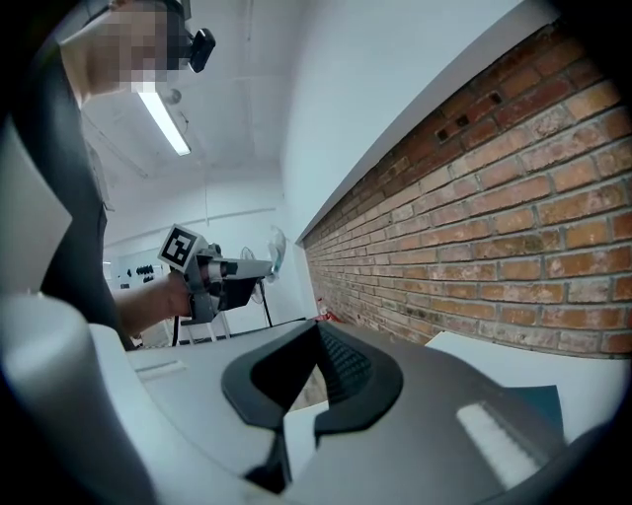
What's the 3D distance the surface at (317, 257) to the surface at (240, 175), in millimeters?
2242 mm.
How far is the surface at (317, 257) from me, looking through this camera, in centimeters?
188.1 cm.
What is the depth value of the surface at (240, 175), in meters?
2.508 m.
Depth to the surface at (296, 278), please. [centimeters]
256.3 cm.
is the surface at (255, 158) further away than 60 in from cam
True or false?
True.
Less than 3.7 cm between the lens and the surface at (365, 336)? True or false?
False.
